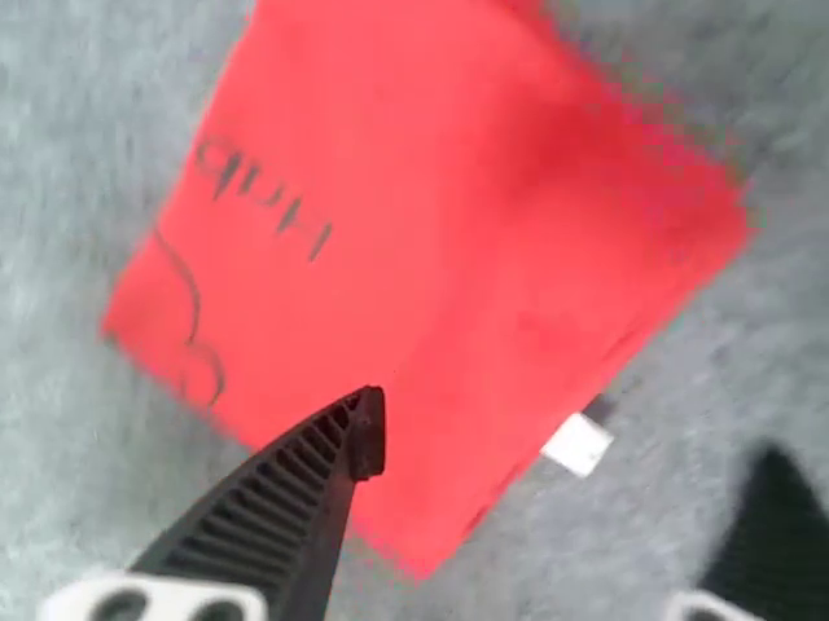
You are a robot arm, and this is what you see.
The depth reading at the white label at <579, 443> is 19.0 centimeters.
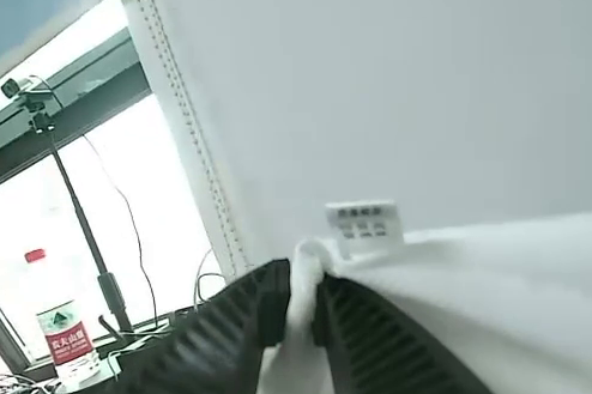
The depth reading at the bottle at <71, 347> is 88.5 centimeters.
